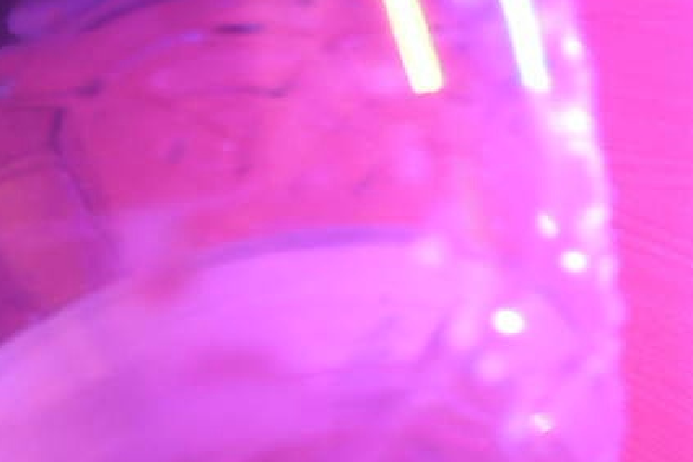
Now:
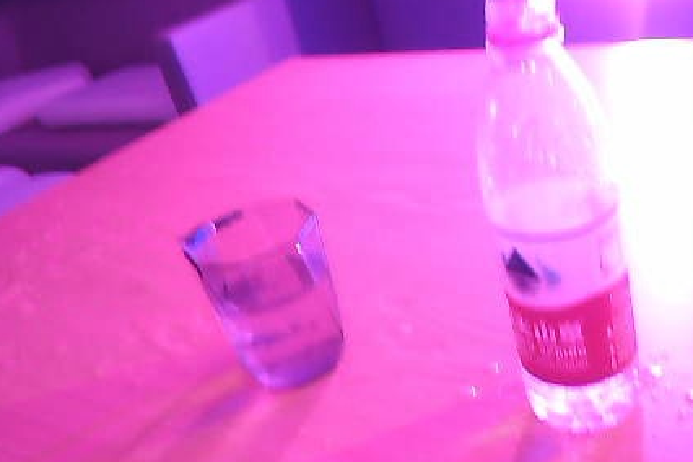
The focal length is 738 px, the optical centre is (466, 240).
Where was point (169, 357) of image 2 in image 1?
out of view
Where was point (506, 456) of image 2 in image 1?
out of view
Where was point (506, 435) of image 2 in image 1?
out of view
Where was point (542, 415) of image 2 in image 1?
out of view
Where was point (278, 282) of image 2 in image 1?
out of view
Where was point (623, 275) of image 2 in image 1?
out of view
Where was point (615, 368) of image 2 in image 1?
out of view
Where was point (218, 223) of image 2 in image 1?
out of view
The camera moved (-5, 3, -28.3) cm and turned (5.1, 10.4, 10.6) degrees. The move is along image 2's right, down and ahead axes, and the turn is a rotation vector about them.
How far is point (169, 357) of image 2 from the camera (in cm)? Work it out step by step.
Match in image 1: out of view, so can't triangulate
Depth ~ 54.4 cm
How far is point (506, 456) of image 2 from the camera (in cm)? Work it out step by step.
Match in image 1: out of view, so can't triangulate
Depth ~ 39.7 cm
